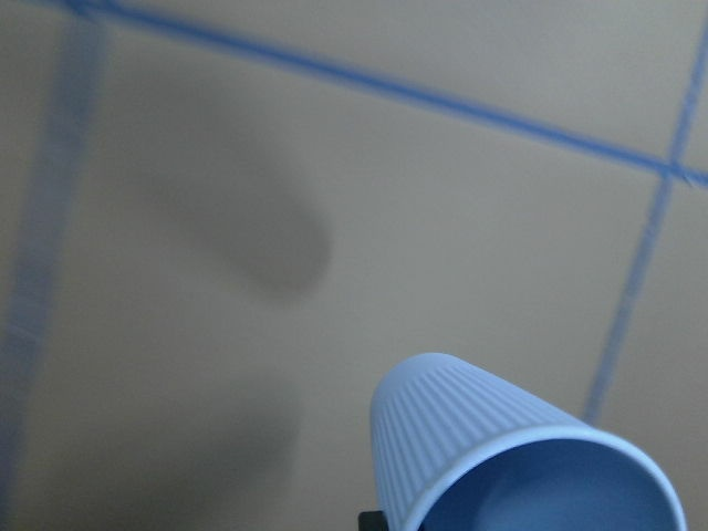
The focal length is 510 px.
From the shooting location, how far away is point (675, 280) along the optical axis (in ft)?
1.340

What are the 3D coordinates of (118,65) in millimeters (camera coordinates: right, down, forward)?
(-126, -109, 275)

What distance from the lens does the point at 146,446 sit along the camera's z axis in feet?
1.023

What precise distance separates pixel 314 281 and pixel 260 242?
42 millimetres

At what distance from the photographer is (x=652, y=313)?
1.340 ft

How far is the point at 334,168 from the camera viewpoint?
1.039 ft

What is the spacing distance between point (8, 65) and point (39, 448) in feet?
0.689

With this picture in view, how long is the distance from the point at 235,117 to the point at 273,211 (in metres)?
0.058

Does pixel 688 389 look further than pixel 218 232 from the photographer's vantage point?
Yes

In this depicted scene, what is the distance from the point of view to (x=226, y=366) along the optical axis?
0.317 m

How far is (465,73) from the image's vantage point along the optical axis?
0.331 m

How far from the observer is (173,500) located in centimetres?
32.2

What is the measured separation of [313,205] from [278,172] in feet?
0.096

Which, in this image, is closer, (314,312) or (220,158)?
(220,158)

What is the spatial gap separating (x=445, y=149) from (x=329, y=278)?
113mm

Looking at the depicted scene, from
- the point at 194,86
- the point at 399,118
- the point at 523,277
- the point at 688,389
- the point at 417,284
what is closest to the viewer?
the point at 194,86

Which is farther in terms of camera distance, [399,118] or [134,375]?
[399,118]

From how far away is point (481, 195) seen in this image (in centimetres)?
34.8

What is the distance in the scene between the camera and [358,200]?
324mm

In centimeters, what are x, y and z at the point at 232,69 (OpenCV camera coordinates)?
(-6.9, -11.3, 29.1)

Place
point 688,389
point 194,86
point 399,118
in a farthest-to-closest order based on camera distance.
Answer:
point 688,389 > point 399,118 > point 194,86

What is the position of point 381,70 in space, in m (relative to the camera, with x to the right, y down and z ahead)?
(0.016, -0.121, 0.315)

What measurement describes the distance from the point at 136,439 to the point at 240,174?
0.171m
